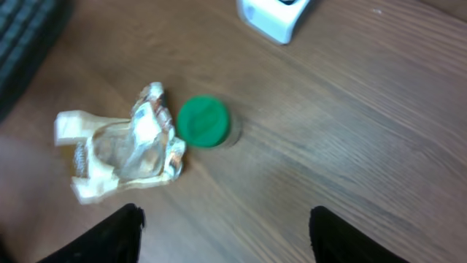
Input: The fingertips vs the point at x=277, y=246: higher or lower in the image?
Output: Higher
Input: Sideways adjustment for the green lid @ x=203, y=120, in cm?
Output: 3.6 cm to the left
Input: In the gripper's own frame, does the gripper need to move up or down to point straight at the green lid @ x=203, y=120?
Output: Down
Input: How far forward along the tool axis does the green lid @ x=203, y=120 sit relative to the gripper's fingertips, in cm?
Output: Roughly 19.7 cm
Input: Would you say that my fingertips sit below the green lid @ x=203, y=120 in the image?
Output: Yes
